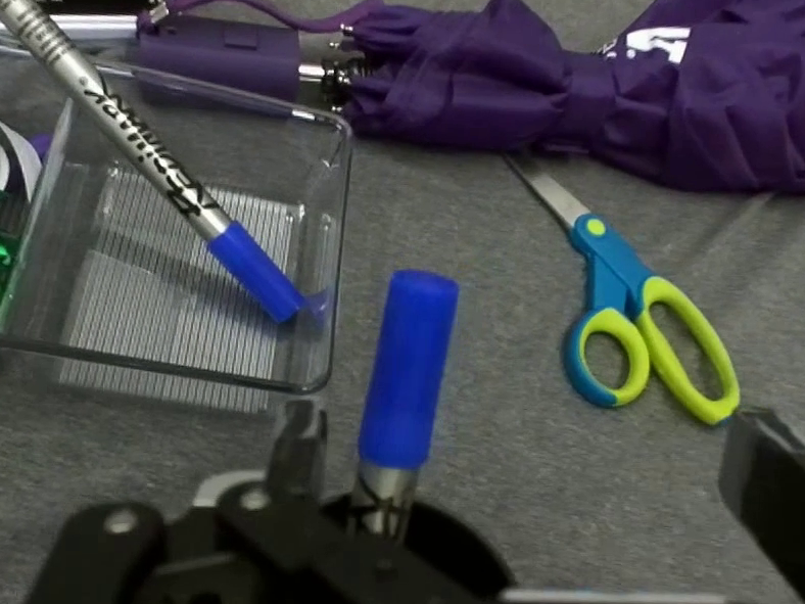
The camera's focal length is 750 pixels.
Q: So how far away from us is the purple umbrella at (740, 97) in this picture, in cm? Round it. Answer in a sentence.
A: Measured from the camera, the purple umbrella at (740, 97) is 39cm away.
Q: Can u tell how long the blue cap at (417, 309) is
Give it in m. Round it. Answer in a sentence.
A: Taking its longest dimension, the blue cap at (417, 309) measures about 0.04m.
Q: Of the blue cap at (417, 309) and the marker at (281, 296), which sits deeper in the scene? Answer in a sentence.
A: As for the blue cap at (417, 309) and the marker at (281, 296), the farther away is the marker.
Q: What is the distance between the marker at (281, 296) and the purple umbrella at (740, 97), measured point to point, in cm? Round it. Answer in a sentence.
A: Taking depth into account, the marker at (281, 296) and the purple umbrella at (740, 97) are 26cm apart.
